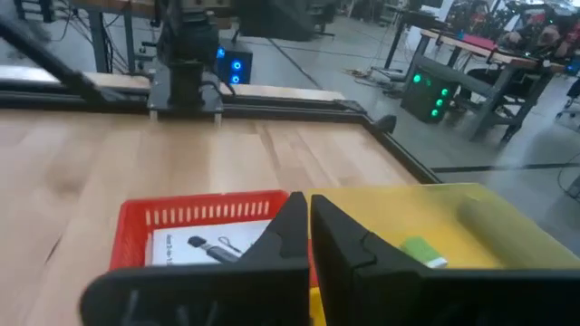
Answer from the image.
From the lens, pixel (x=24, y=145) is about three hundred eighty-two millimetres away.
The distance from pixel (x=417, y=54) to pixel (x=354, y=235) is four thousand nine millimetres.
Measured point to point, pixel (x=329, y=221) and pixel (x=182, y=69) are four hundred eighty-six millimetres apart.
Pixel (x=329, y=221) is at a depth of eighty-three millimetres.
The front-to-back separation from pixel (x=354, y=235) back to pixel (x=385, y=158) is four hundred seventy millimetres.
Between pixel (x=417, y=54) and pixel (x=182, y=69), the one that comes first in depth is pixel (x=182, y=69).
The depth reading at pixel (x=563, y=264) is two hundred ninety-nine millimetres.
